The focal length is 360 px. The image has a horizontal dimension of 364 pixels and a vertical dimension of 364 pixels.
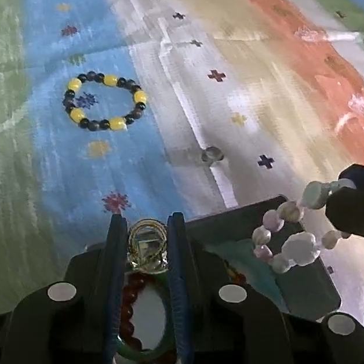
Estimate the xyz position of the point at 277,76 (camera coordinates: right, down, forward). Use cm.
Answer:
(11.6, -12.2, 39.9)

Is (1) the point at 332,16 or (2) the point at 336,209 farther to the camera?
(1) the point at 332,16

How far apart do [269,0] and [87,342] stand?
57.2cm

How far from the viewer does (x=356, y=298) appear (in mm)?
267

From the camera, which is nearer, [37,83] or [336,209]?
[336,209]

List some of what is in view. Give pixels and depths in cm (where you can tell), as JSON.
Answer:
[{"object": "small gold earring", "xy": [145, 247], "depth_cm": 12.5}, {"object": "metal tray", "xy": [305, 294]}, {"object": "green bangle", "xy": [132, 352]}]

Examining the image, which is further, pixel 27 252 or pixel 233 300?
pixel 27 252

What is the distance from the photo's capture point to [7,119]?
12.06 inches

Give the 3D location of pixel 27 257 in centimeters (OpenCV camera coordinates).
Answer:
(-11.3, 5.9, 24.3)

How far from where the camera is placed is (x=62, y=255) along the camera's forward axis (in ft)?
0.829

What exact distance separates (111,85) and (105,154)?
0.279 ft

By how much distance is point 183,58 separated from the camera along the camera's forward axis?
0.382 metres

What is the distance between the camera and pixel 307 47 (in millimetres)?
450

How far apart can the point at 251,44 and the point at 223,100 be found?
0.380 ft

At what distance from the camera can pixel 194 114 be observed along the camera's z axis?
0.347 meters

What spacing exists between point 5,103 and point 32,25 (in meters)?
0.132

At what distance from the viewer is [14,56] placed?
349mm

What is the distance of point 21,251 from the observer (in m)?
0.244
